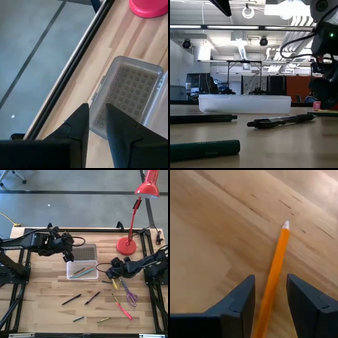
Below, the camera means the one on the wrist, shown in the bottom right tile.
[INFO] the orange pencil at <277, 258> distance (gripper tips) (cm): 2.2
